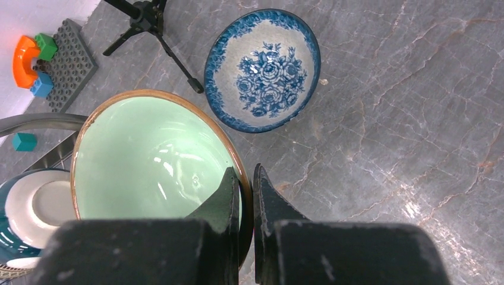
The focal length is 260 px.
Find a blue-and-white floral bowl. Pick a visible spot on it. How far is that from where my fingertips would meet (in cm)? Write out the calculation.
Where the fingertips would meet: pixel (248, 172), depth: about 15.0 cm
Blue-and-white floral bowl: pixel (263, 62), depth: about 28.7 cm
Forward = object depth - fingertip depth = 28.7 - 15.0 = 13.7 cm
Right of the fingertips: about 1.6 cm
Down from the fingertips: about -10.8 cm
Total distance = sqrt(forward^2 + right^2 + down^2) = sqrt(13.7^2 + 1.6^2 + (-10.8)^2) = 17.5 cm
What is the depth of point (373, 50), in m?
0.254
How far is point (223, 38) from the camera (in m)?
0.263
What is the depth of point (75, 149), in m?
0.151
